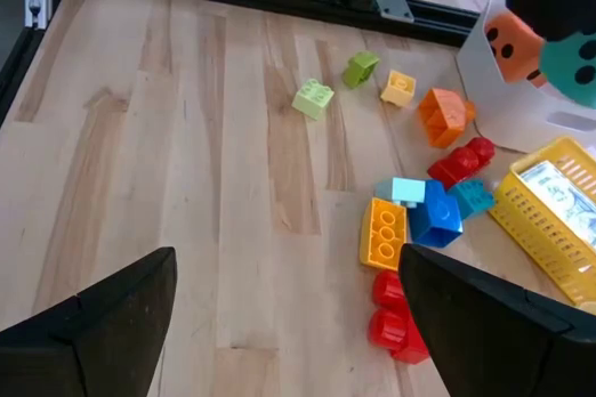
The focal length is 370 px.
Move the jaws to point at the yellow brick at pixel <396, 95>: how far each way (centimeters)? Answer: 14.2 to the right, then 2.4 up
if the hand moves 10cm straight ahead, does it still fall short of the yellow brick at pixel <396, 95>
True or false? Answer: True.
